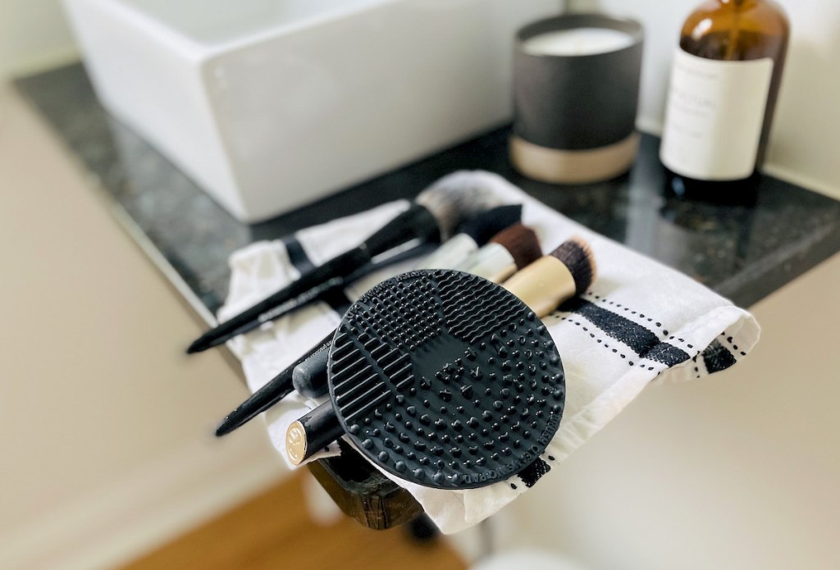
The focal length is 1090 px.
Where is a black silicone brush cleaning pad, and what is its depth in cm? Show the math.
Position in the image: (445, 380)
Opposite edges: (336, 332), (556, 426)
Span in pixels = sqrt((556 - 336)^2 + (426 - 332)^2) = 239 px
Actual span: about 10.7 cm
Depth = focal length * actual span / span in pixels = 1090 * 10.7 / 239 = 48.8 cm
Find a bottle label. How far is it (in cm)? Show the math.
Position in the image: (714, 116)
Opposite edges: (696, 177), (730, 61)
Span in pixels = sqrt((730 - 696)^2 + (177 - 61)^2) = 121 px
Actual span: about 6.8 cm
Depth = focal length * actual span / span in pixels = 1090 * 6.8 / 121 = 61.3 cm
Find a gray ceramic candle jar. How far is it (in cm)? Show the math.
Position in the image: (576, 98)
Opposite edges: (563, 182), (588, 14)
Span in pixels = sqrt((588 - 563)^2 + (182 - 14)^2) = 170 px
Actual span: about 10.4 cm
Depth = focal length * actual span / span in pixels = 1090 * 10.4 / 170 = 66.7 cm
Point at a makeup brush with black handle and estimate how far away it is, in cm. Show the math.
Position in the image: (395, 233)
Opposite edges: (186, 351), (489, 189)
Span in pixels = sqrt((489 - 186)^2 + (351 - 189)^2) = 344 px
Actual span: about 19.3 cm
Depth = focal length * actual span / span in pixels = 1090 * 19.3 / 344 = 61.2 cm
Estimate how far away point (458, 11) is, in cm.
69.0
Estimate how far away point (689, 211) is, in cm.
64.7
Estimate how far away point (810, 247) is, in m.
0.61
